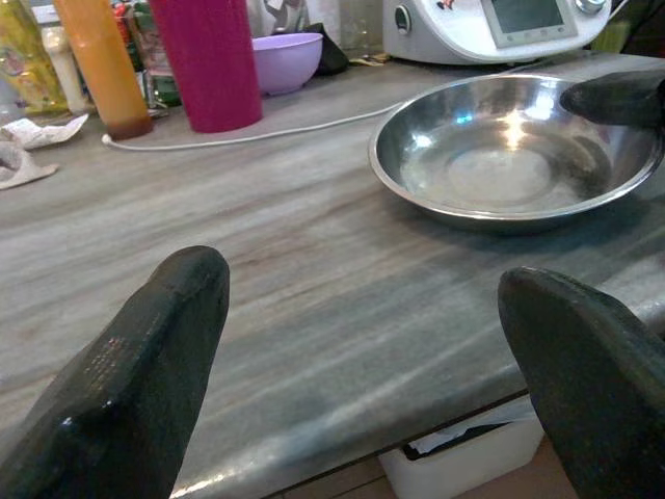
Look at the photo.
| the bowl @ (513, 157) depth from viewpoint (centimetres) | 28 |
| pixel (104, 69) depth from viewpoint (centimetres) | 43 |
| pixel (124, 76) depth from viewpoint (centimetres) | 44 |
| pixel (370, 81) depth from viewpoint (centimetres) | 55 |
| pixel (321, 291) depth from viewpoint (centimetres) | 20 |
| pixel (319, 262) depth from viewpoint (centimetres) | 22 |
